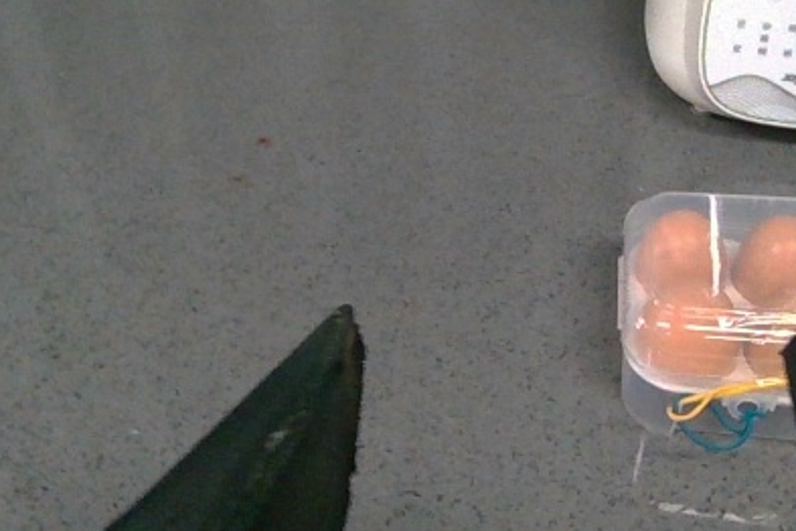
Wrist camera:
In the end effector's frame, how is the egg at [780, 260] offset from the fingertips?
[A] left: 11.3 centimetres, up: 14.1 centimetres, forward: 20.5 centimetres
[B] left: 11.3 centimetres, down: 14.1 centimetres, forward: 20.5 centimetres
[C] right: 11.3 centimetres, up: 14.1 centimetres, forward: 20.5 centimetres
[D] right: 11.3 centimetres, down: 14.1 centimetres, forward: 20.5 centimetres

D

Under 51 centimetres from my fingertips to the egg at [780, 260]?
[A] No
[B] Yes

B

